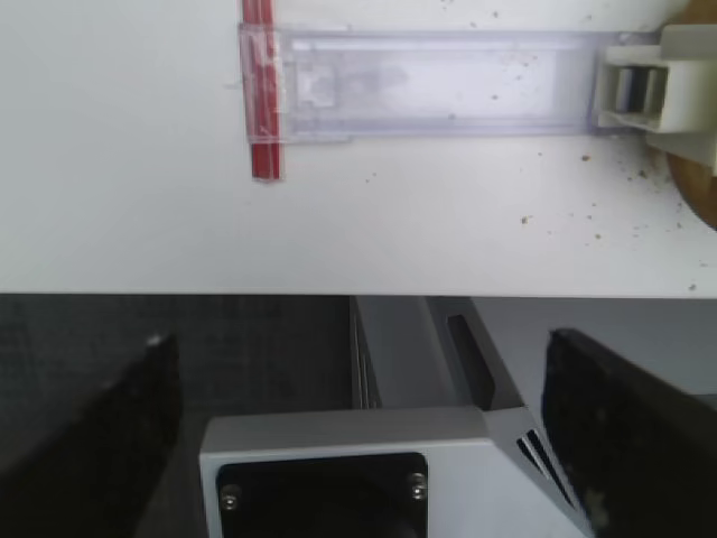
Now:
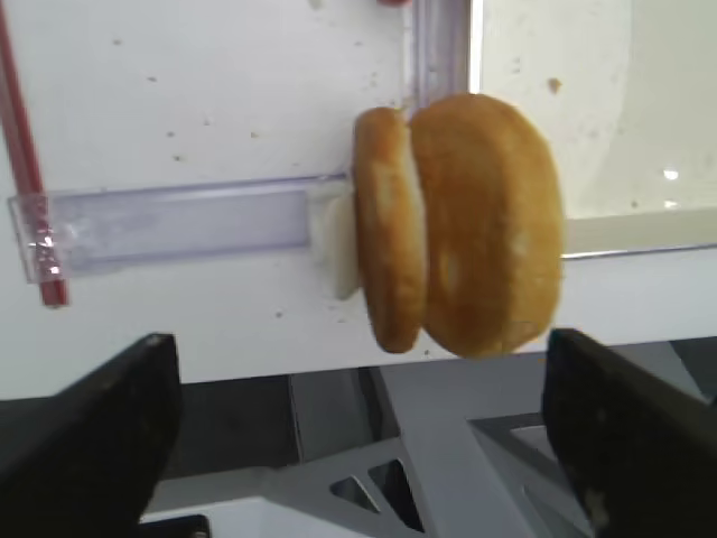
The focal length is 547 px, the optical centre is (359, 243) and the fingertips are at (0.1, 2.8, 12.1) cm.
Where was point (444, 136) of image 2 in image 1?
out of view
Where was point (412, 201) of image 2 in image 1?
out of view
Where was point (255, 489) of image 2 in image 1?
[479, 430]
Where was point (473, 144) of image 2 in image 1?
out of view
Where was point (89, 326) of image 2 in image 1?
[302, 212]
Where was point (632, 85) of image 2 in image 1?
out of view
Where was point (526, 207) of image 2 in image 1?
out of view
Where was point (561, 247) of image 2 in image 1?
out of view
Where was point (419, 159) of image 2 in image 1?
out of view
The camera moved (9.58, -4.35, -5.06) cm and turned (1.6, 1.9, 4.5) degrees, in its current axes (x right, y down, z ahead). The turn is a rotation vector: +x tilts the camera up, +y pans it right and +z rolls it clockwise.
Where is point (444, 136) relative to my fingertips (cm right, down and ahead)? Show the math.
Same point in image 1: out of view, so can't triangulate
Depth by eye: about 18.4 cm
Right of the camera = (x - centre x) * depth / focal length = (444 - 359) * 18.4 / 547 = 2.9 cm
Down from the camera = (y - centre y) * depth / focal length = (136 - 243) * 18.4 / 547 = -3.6 cm
Offset = (right, down, depth) - fingertips = (2.9, -3.6, 18.4) - (0.1, 2.8, 12.1) = (2.8, -6.4, 6.3) cm
Would the fingertips close on that exact spot? no
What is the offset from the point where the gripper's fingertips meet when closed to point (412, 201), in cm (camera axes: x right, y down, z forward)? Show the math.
Same point in image 1: out of view, so can't triangulate
Depth by eye: about 15.8 cm
Right of the camera = (x - centre x) * depth / focal length = (412 - 359) * 15.8 / 547 = 1.5 cm
Down from the camera = (y - centre y) * depth / focal length = (201 - 243) * 15.8 / 547 = -1.2 cm
Offset = (right, down, depth) - fingertips = (1.5, -1.2, 15.8) - (0.1, 2.8, 12.1) = (1.4, -4.0, 3.7) cm
Would the fingertips close on that exact spot? no
